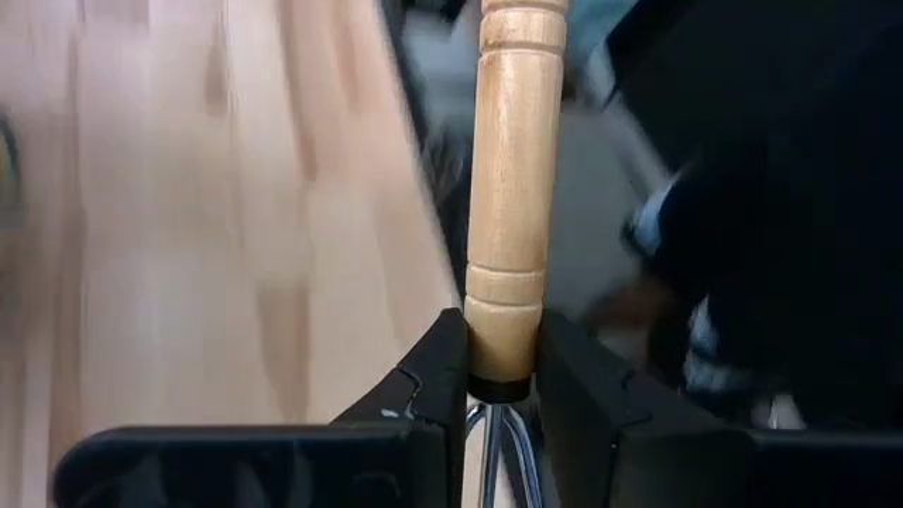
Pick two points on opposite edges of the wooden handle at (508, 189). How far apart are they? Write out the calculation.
True span ≈ 1.6 cm
Opposite edges: (472, 187), (551, 192)
Span in pixels = √((551 − 472)² + (192 − 187)²) = 79 px
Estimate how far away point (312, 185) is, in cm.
31.5
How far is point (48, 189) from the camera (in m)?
0.243
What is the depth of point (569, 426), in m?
0.071
